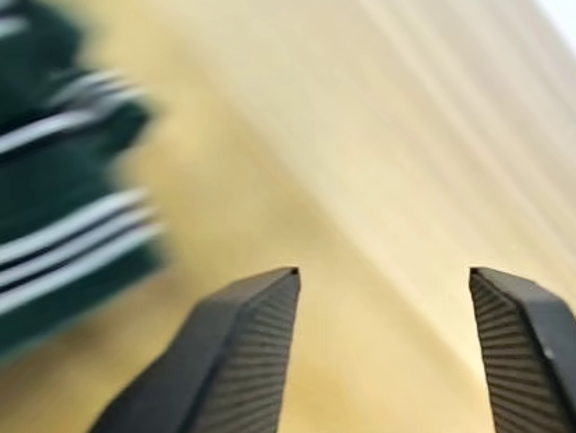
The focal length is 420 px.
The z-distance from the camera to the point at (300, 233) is 6 inches.
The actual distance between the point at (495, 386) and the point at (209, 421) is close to 2 inches.
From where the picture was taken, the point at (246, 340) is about 3 inches away.
